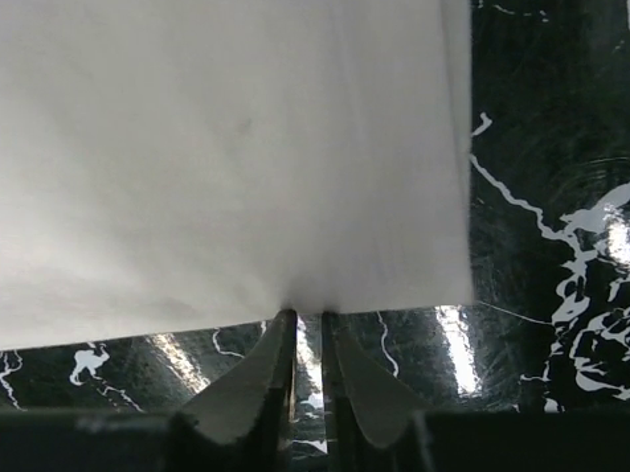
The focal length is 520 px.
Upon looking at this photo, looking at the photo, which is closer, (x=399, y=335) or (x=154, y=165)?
(x=154, y=165)

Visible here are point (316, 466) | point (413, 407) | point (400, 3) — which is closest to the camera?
point (413, 407)

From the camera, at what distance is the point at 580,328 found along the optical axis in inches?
6.31

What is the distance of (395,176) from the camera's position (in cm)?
12.9

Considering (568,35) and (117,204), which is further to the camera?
(117,204)

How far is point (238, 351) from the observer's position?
169 millimetres

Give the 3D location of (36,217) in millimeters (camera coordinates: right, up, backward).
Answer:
(-73, 5, -134)

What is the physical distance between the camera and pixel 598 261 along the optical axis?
0.145 m

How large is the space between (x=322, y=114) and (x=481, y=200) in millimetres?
47

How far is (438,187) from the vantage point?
131 mm

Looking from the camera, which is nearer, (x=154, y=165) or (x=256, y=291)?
(x=154, y=165)

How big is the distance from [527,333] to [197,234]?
106 mm

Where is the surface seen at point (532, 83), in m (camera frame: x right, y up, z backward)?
(0.048, 0.034, -0.116)

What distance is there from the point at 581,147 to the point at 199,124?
0.298ft

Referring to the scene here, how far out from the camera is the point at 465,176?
129mm

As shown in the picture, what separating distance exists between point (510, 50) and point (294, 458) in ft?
0.546

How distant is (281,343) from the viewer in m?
0.118

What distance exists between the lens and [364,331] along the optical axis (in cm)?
16.3

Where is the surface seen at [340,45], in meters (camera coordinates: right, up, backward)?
(0.005, 0.040, -0.110)

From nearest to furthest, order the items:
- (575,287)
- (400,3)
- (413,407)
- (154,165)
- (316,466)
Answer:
(413,407), (400,3), (154,165), (575,287), (316,466)

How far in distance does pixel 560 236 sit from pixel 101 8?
12.4 cm

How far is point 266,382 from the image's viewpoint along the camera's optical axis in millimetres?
94
